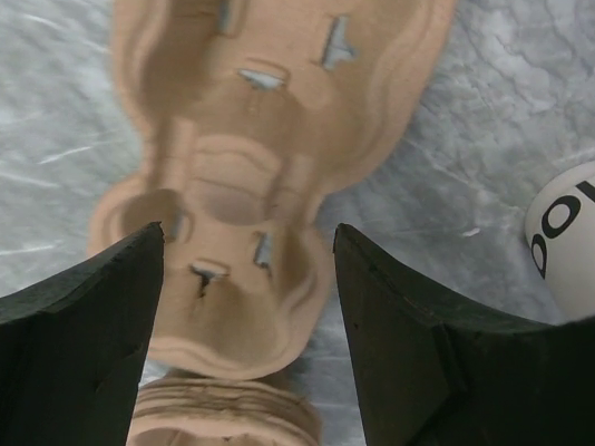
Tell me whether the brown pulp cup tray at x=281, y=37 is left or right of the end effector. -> Right.
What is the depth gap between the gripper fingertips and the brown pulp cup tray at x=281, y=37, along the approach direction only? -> 7.9cm.
